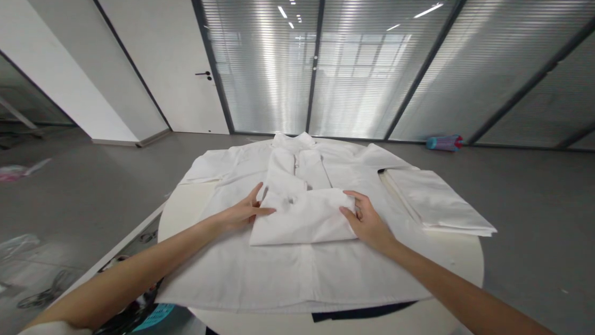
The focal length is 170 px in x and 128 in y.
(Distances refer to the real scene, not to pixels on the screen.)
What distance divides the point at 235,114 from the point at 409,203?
3.357 m

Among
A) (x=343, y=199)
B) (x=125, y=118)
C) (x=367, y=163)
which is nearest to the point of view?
(x=343, y=199)

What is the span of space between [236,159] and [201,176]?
14.3cm

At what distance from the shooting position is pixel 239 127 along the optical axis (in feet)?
10.526

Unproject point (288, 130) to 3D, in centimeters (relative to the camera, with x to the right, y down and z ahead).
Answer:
(-31.1, -175.6, 586.8)

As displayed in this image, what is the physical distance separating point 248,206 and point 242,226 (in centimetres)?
5.5

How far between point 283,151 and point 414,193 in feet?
1.407

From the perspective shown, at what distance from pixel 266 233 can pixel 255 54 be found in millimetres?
3597

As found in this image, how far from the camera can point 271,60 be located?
3014 millimetres

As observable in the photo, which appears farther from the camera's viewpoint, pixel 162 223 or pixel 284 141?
pixel 284 141

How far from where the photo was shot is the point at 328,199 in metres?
0.382

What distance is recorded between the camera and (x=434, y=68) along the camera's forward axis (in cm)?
245.5

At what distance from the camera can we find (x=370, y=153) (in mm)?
678

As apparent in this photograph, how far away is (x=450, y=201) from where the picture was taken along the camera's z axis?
1.484 ft

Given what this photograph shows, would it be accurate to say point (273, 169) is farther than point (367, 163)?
No

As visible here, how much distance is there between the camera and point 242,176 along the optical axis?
54.2cm

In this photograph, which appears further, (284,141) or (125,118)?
(125,118)

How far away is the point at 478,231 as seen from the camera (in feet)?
1.302

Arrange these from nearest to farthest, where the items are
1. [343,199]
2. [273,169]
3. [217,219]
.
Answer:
[217,219]
[343,199]
[273,169]

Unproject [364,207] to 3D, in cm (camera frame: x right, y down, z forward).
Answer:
(12.6, 9.8, 33.0)

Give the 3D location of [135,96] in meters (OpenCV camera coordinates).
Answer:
(-1.892, -1.088, 1.826)

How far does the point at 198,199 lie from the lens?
46.2 centimetres

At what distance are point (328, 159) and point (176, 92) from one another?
2.378 metres
